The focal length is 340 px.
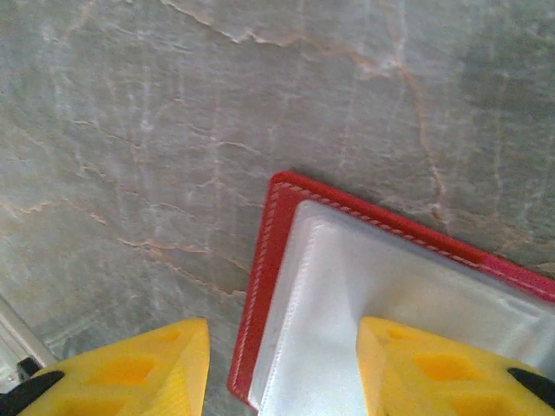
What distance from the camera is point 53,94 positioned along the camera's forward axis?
161 millimetres

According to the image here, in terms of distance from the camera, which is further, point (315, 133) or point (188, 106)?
point (188, 106)

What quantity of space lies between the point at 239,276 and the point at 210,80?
0.233 ft

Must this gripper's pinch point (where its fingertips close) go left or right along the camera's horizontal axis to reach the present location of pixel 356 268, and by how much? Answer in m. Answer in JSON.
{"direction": "right", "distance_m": 0.020}

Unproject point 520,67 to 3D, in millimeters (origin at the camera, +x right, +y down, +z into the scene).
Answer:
(48, -28, 67)

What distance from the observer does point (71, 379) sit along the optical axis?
0.062 metres

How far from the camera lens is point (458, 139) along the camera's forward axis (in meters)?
0.077

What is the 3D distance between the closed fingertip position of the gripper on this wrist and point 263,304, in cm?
2.6

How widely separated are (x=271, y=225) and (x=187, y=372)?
4.7cm

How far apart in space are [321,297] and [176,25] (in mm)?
98

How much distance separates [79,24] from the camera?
0.135 metres

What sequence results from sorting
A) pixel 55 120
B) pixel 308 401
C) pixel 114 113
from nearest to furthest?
pixel 308 401 → pixel 114 113 → pixel 55 120

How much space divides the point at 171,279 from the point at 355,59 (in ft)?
0.397

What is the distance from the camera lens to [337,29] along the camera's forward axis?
3.28 inches

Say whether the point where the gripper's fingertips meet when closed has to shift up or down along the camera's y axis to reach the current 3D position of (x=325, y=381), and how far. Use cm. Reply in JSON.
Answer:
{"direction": "down", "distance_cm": 2.2}

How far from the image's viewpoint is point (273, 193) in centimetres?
10.3

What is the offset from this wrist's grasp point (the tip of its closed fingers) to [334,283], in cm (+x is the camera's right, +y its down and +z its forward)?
(1.5, -1.2, 0.5)

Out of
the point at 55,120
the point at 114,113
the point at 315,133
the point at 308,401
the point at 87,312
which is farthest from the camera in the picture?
the point at 87,312

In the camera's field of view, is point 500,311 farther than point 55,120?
No

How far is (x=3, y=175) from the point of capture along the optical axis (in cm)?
22.3

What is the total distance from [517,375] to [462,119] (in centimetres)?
5.2

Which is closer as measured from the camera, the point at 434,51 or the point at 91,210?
the point at 434,51

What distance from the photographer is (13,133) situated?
7.72 inches

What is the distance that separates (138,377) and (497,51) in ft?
0.332

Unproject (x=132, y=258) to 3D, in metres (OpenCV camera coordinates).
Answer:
(-0.074, 0.027, 0.167)

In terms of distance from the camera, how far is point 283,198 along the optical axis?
0.101m

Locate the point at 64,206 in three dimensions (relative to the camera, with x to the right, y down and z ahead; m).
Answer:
(-0.122, 0.001, 0.190)
